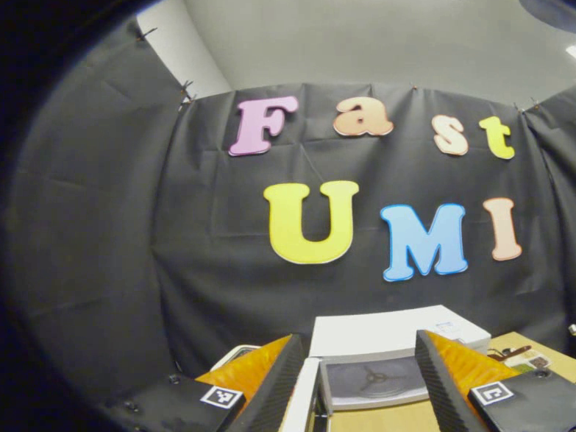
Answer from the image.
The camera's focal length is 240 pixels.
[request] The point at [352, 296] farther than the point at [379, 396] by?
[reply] 37.0 cm
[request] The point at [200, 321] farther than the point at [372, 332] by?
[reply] 34.2 cm
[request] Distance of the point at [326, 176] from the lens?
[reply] 88.9 cm
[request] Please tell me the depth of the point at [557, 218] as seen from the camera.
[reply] 55.4 cm
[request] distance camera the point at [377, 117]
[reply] 89.8 cm
